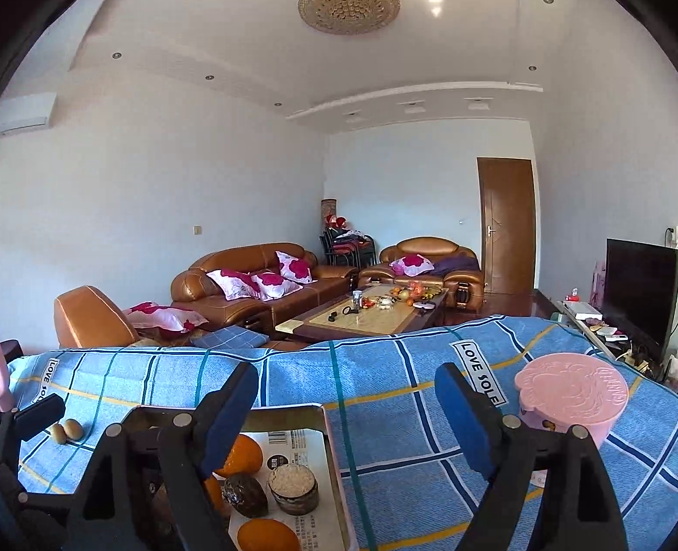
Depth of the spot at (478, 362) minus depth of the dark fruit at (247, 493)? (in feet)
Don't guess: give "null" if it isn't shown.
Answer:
0.5 feet.
